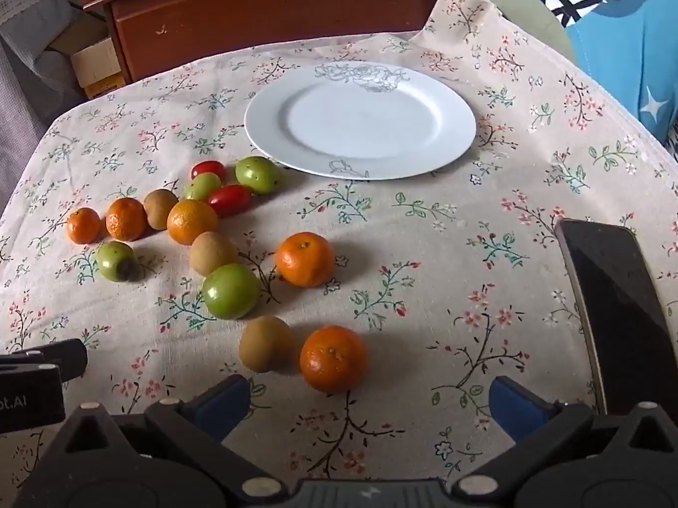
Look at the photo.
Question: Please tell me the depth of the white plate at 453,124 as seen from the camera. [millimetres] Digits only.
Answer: 295

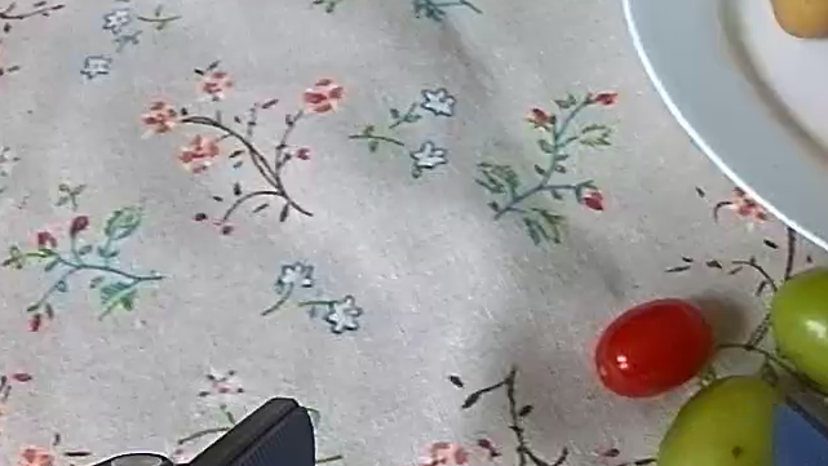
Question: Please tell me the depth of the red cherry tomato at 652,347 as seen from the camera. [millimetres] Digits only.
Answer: 196

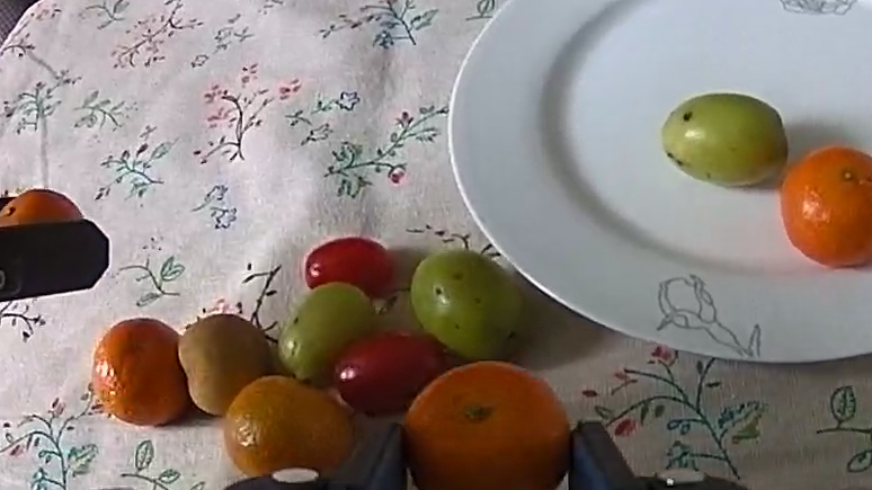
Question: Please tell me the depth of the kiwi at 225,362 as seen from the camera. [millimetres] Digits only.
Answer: 229

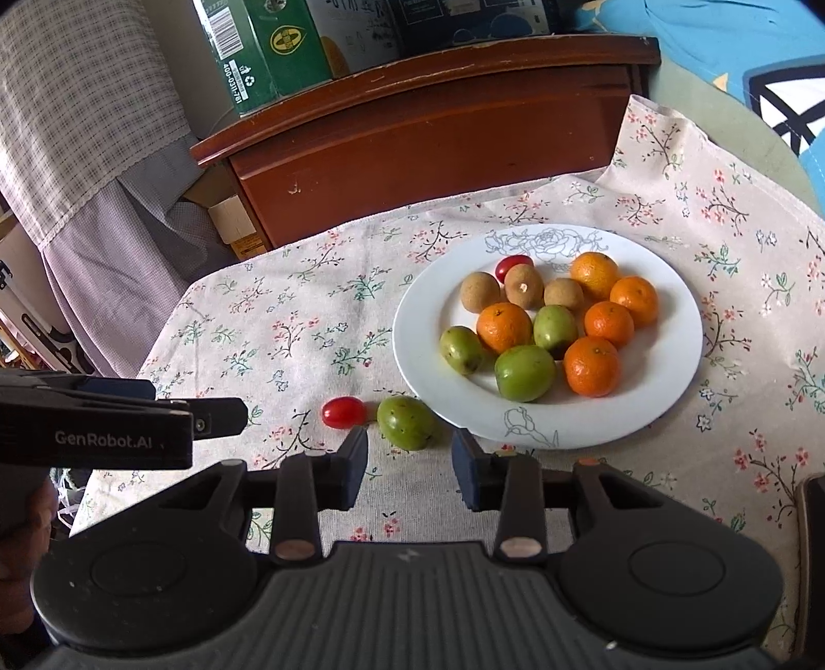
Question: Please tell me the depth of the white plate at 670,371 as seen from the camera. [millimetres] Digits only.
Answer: 174

